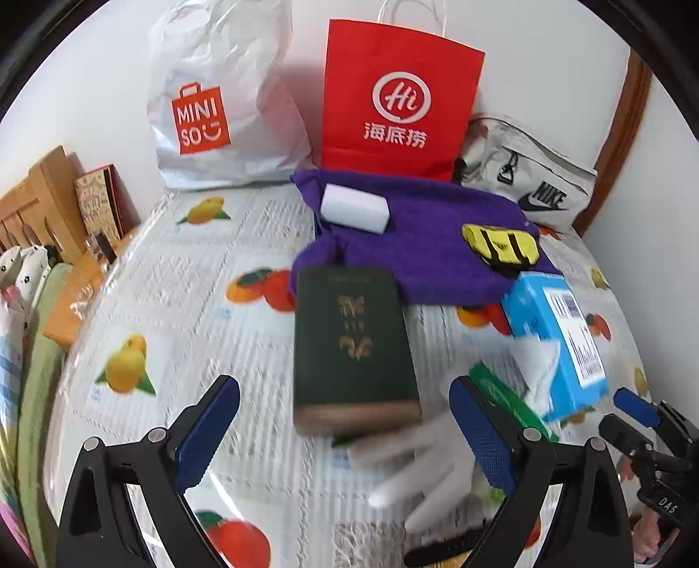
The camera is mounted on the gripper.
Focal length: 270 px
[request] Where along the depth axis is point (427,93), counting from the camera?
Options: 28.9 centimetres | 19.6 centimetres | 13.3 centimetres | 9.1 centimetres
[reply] 28.9 centimetres
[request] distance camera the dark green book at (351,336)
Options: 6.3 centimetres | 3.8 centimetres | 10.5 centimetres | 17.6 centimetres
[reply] 17.6 centimetres
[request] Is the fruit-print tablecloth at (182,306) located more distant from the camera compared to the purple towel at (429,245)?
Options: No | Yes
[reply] No
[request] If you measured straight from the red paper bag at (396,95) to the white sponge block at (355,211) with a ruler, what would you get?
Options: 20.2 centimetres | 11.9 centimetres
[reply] 20.2 centimetres
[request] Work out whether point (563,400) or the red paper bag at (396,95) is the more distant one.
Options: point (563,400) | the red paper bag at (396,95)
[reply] the red paper bag at (396,95)
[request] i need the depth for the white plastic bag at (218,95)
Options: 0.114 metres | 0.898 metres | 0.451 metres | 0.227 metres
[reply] 0.227 metres
